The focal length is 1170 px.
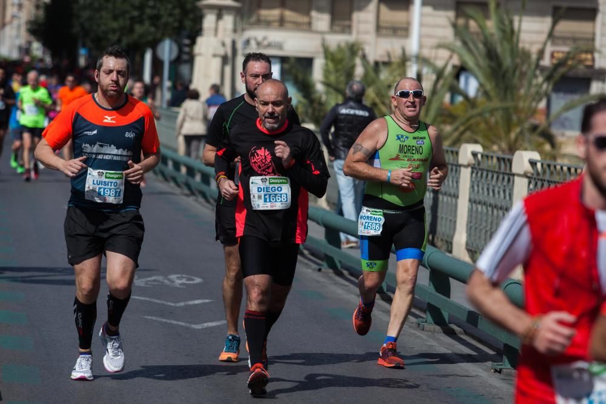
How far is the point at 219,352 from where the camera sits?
797 centimetres

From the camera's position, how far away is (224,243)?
7.42 metres

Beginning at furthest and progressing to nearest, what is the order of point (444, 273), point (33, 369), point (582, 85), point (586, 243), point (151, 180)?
1. point (582, 85)
2. point (151, 180)
3. point (444, 273)
4. point (33, 369)
5. point (586, 243)

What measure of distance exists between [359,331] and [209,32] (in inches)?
1218

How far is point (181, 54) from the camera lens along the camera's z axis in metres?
44.8

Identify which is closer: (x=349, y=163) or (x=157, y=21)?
(x=349, y=163)

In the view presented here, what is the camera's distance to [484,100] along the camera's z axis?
21.2 metres

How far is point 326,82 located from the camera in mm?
21906

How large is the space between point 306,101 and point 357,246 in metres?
9.81

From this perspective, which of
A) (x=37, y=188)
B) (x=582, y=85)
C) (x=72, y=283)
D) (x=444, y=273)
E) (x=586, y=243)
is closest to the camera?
(x=586, y=243)

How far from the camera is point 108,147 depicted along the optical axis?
22.2 feet

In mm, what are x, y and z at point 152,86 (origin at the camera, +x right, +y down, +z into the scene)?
(-6617, -5086, 51250)

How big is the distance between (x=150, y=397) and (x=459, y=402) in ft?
5.94

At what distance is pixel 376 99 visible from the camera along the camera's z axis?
1989 centimetres

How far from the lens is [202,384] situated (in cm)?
695

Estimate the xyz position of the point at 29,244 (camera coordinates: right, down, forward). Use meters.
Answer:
(-3.13, 0.48, 13.33)

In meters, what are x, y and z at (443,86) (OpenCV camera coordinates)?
(2.34, -1.92, 19.36)

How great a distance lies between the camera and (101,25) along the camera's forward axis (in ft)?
206

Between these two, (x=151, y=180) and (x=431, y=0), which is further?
(x=431, y=0)

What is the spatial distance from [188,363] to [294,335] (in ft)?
4.67

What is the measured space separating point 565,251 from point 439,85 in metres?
19.8

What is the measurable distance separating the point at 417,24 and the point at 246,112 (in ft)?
74.6

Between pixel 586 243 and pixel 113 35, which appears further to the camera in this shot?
pixel 113 35
